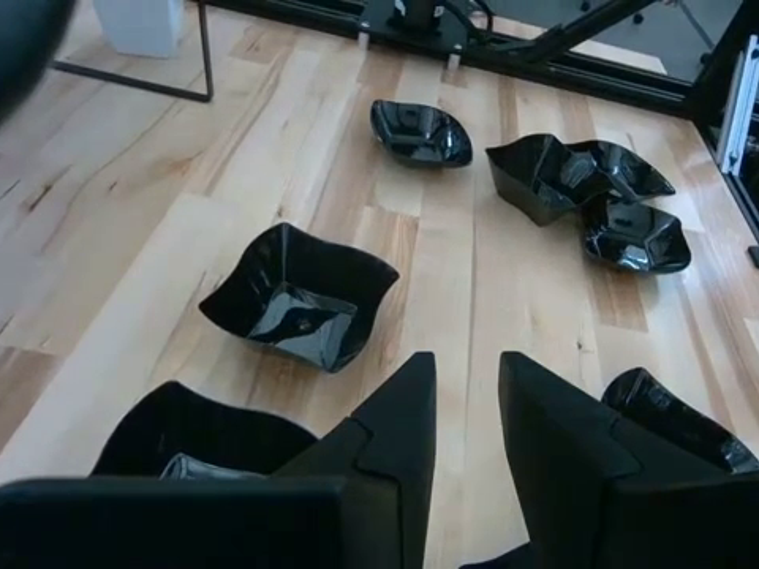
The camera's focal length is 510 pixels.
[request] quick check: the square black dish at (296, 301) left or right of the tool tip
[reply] left
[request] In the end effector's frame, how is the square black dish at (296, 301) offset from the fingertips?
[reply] 92 mm to the left, 63 mm down, 208 mm forward
